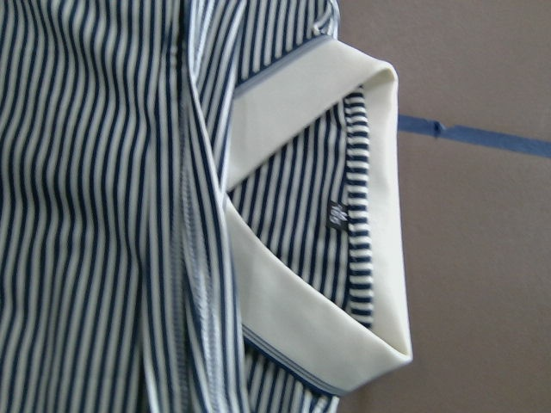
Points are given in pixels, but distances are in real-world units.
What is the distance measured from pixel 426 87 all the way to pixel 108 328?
221 mm

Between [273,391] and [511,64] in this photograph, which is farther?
[511,64]

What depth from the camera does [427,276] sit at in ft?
0.718

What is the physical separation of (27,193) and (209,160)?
96 millimetres

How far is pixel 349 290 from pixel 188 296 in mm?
80

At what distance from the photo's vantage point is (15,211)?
20.4 cm

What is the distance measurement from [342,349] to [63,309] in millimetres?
138

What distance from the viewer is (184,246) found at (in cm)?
19.4

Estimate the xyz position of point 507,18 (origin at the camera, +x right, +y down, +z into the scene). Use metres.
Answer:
(0.148, -0.120, 0.254)

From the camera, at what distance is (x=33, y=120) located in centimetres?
21.0

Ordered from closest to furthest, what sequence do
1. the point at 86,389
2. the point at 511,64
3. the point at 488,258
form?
the point at 86,389 → the point at 488,258 → the point at 511,64

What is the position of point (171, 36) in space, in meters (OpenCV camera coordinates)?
(-0.058, -0.094, 0.221)

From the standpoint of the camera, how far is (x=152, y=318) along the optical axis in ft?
0.629

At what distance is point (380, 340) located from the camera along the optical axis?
0.196 metres

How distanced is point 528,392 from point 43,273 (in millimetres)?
261

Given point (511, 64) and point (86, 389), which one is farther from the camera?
point (511, 64)

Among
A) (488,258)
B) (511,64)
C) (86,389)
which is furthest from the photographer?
(511,64)

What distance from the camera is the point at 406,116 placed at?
0.235m

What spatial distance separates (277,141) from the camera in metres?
0.214

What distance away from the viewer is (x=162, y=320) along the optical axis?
19.1 cm

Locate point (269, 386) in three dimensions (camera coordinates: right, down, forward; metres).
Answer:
(-0.004, 0.090, 0.196)

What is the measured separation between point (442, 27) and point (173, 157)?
18.4 centimetres
